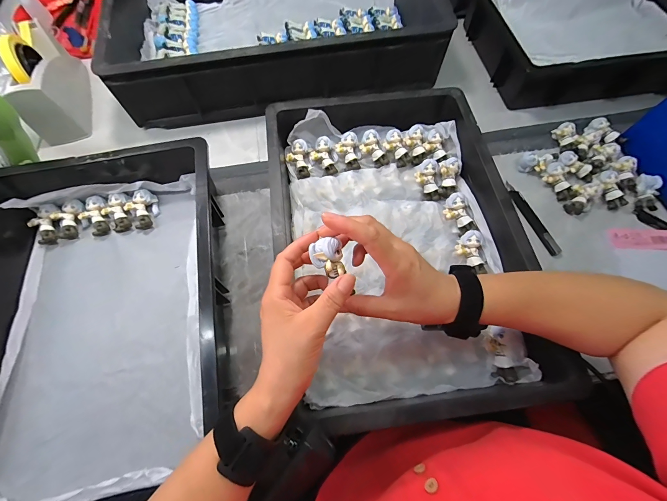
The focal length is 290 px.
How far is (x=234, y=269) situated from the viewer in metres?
0.436

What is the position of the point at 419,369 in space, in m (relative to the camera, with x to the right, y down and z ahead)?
(0.105, 0.145, 0.358)

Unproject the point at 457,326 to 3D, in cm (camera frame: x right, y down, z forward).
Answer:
(12.4, 7.6, 29.3)

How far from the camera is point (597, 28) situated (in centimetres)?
57.7

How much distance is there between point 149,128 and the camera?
1.792 ft

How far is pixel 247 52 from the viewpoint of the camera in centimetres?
45.9

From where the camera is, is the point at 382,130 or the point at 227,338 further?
the point at 382,130

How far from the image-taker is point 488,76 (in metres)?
0.591

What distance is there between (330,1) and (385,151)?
18.45 inches

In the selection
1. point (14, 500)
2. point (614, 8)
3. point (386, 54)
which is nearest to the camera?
point (14, 500)

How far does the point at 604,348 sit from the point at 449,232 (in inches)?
8.62

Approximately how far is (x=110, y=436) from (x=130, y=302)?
0.514ft

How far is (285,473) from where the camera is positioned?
0.239 m

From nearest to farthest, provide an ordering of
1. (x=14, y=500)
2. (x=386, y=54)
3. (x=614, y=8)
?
(x=14, y=500) → (x=386, y=54) → (x=614, y=8)

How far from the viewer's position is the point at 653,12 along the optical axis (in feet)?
1.789

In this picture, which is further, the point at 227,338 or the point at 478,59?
the point at 478,59

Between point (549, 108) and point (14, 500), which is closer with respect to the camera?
point (14, 500)

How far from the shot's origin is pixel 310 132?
48.8cm

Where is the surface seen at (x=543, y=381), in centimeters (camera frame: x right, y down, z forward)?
(23.1, 14.4, 32.4)

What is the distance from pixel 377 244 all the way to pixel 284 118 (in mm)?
313

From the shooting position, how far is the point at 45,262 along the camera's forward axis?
16.84 inches

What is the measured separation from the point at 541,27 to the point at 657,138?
0.337m

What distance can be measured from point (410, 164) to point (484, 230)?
0.159m
